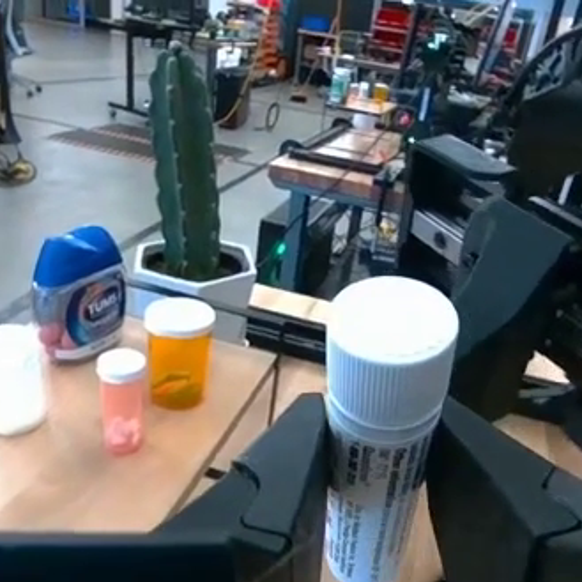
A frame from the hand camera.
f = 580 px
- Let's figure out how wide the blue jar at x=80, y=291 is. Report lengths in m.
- Maybe 0.066 m.
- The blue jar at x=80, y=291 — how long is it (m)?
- Approximately 0.096 m.
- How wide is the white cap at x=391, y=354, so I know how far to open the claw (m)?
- Just about 0.019 m.
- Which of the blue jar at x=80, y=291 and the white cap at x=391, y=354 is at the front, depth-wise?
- I'd say the white cap.
